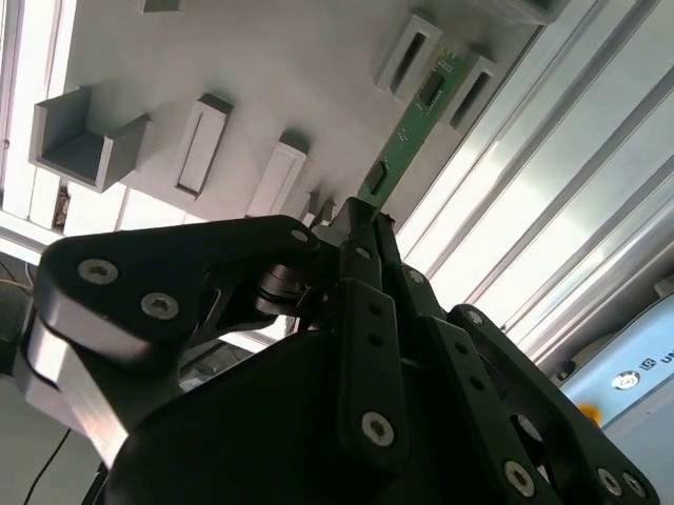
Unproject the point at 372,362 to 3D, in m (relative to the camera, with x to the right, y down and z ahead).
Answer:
(0.007, 0.021, 0.078)

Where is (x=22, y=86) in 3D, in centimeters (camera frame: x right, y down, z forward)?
(-17.9, -9.3, 23.6)

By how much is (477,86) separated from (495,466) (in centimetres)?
18.4

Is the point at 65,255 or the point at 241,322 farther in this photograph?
the point at 241,322

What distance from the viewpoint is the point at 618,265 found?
0.923 feet

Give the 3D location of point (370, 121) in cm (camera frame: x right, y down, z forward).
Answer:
(1.9, -7.1, 23.1)

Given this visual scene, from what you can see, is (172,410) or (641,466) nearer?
(172,410)

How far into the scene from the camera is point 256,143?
239 millimetres

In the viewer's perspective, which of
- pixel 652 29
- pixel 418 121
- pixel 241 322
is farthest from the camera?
pixel 652 29

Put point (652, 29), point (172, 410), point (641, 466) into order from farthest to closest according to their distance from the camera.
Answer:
point (641, 466) > point (652, 29) > point (172, 410)

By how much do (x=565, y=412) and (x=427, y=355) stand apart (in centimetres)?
3.4

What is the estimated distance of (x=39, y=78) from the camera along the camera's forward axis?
23.3cm

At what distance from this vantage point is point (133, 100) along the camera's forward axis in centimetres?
23.0

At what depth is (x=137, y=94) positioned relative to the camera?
22.8 centimetres

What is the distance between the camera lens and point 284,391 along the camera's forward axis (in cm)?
7.3

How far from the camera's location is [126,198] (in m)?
0.271

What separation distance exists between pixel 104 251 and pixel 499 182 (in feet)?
0.758

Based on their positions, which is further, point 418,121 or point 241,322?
point 418,121

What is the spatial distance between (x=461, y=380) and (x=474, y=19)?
0.189 metres

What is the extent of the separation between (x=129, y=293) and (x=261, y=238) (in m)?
0.040

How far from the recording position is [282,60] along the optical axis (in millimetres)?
216

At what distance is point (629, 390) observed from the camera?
0.287m

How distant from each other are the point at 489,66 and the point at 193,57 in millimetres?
149
